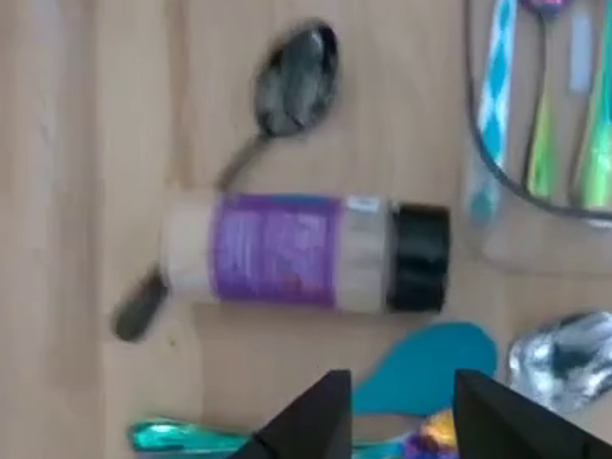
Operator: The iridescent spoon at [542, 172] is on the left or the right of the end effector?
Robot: right
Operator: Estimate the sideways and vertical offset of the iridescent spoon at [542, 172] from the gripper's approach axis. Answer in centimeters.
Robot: 7.7 cm to the right; 2.2 cm up
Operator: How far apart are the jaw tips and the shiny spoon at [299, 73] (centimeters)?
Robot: 18.7 cm
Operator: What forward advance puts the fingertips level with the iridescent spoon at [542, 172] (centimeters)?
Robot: 15.4 cm
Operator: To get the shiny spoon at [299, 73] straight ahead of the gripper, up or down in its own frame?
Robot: up
